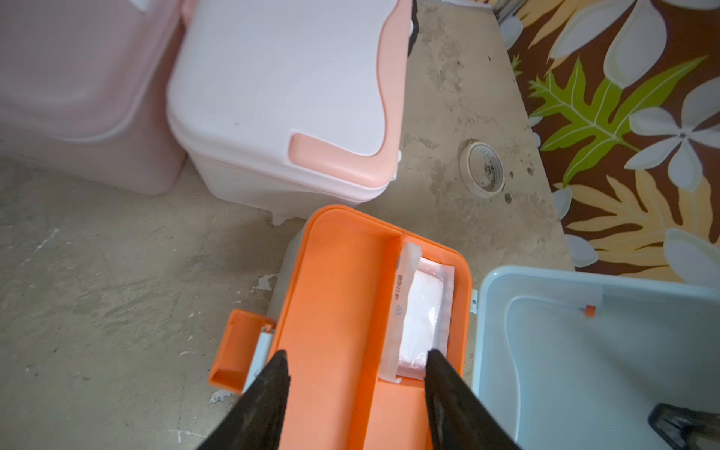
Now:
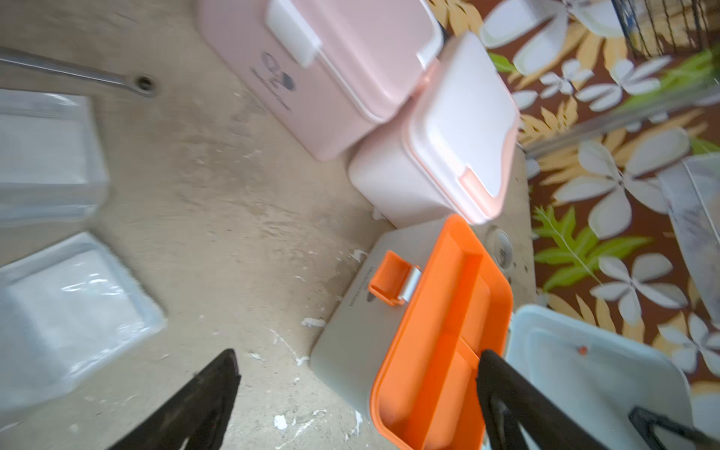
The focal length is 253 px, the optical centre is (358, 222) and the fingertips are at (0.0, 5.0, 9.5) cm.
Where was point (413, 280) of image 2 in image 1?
[260, 349]
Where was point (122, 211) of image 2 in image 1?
out of view
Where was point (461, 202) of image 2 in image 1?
[320, 184]
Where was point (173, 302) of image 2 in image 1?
out of view
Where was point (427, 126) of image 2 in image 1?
[179, 113]
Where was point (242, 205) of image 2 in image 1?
[61, 311]
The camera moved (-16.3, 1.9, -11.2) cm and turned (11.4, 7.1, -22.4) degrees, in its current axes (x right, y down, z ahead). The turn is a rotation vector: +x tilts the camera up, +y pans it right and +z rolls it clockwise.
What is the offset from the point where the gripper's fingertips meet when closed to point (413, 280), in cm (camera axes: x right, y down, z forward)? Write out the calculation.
Match in image 1: (260, 349)
Lens distortion: small
With the camera's turn undone = (260, 349) rotated by (-11.4, -7.1, 22.4) degrees = (146, 365)
Parallax in x = 146 - 413 = -267 px
Pixels from centre = 146 - 358 = -212 px
Depth = (focal length * move right - pixels from centre * move ahead) / parallax = (253 * (-16.3) - (-212) * (-11.2)) / (-267) = (-4123.9 - 2374.4) / (-267) = -6498.3 / (-267) = 24.3 cm
Right of the camera ~ 5.3 cm
Down from the camera ~ 5.2 cm
From the fingertips = (right, down, depth) - fingertips = (5.3, 5.2, 24.3) - (0.0, 5.0, 9.5) = (5.3, 0.2, 14.8) cm
Between the fingers? no
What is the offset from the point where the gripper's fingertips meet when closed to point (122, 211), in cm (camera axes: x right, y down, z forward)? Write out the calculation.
Match in image 1: out of view, so can't triangulate
Depth by eye ~ 22.7 cm
Right of the camera ~ -21.3 cm
Down from the camera ~ -0.9 cm
From the fingertips = (right, down, depth) - fingertips = (-21.3, -0.9, 22.7) - (0.0, 5.0, 9.5) = (-21.3, -5.9, 13.2) cm
Between the fingers? no
